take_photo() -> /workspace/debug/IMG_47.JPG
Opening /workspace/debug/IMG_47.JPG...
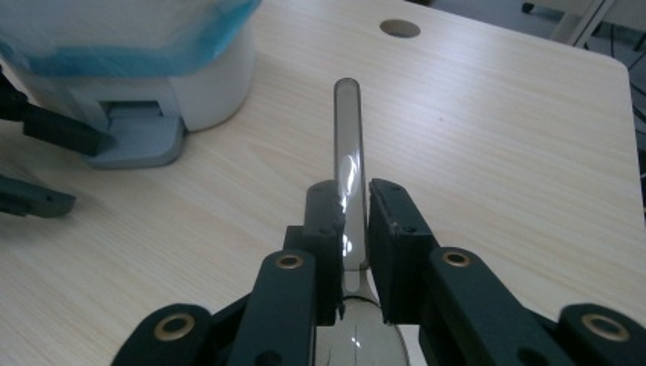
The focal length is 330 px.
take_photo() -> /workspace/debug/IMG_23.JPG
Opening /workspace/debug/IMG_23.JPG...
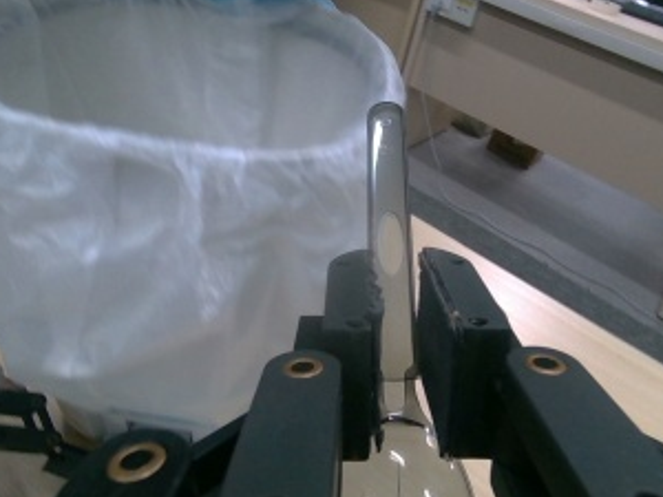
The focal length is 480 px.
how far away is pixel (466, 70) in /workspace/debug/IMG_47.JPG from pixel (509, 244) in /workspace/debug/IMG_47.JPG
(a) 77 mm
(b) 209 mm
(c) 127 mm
(b)

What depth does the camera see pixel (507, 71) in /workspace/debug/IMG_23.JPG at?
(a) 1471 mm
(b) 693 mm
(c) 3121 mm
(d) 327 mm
(a)

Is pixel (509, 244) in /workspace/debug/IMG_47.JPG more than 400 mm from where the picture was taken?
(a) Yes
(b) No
(b)

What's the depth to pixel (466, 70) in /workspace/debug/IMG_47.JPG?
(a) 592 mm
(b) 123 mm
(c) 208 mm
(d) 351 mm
(d)

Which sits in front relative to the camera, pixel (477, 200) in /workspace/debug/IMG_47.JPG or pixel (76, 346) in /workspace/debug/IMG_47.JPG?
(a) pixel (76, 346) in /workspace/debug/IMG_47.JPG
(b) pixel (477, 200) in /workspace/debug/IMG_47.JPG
(a)

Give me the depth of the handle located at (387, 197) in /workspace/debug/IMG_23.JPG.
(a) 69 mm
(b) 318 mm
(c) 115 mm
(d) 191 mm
(c)

